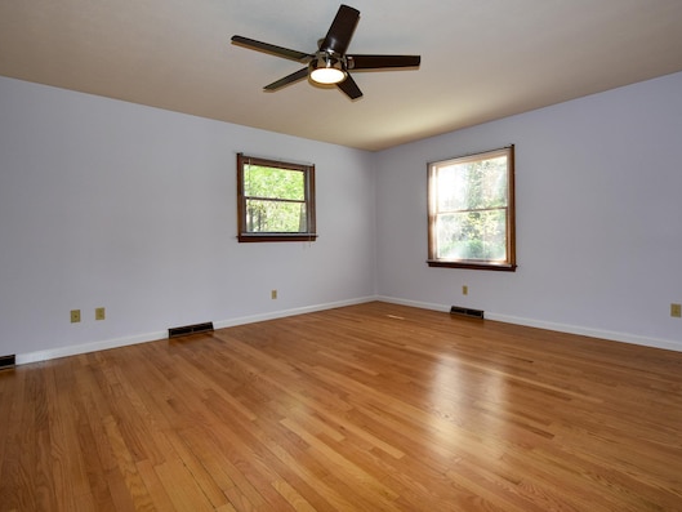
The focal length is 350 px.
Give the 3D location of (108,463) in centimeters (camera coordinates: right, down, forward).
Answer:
(-110, 99, 174)

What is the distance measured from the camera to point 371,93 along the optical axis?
344 centimetres

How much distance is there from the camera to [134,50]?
274cm

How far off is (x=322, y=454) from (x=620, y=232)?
349 cm

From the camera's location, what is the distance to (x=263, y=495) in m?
1.47

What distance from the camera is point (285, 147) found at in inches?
194

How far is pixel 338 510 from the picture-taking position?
4.49 ft

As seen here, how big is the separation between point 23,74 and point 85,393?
108 inches

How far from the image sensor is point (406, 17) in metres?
2.27

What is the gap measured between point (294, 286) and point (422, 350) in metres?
2.32

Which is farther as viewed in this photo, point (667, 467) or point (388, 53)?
point (388, 53)

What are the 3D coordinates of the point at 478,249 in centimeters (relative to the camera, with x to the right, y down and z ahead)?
(184, -9, 459)

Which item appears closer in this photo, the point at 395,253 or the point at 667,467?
the point at 667,467

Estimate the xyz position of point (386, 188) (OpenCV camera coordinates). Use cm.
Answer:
(77, -112, 585)

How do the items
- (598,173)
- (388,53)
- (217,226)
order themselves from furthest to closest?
(217,226) → (598,173) → (388,53)

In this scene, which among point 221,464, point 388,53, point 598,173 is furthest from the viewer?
point 598,173

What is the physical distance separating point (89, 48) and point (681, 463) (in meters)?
4.38

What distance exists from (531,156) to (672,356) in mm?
2390

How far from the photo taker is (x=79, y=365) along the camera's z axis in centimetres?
319

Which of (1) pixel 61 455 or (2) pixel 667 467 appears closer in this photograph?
(2) pixel 667 467

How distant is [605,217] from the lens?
11.3ft

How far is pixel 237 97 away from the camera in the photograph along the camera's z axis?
3.61 m

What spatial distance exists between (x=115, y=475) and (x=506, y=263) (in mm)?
4132
